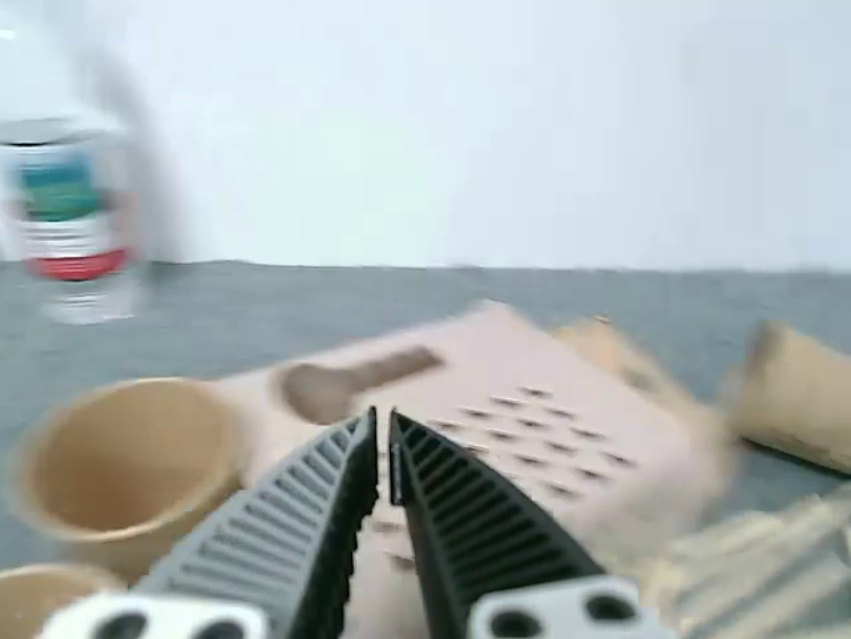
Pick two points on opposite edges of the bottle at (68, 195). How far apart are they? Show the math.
Actual size ≈ 16.1 cm
Edge pixels: (54, 38), (80, 322)
Size in the image = √((80 - 54)² + (322 - 38)²) = 285 px
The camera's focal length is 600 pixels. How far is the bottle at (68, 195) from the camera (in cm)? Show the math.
Depth = focal length · actual size / size in the image = 600 · 16.1 / 285 = 33.9 cm
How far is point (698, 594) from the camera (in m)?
0.239
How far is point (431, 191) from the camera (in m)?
0.438
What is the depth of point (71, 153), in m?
0.330
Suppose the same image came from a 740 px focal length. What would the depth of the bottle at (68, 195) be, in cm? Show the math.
Depth = focal length · actual size / size in the image = 740 · 16.1 / 285 = 41.8 cm
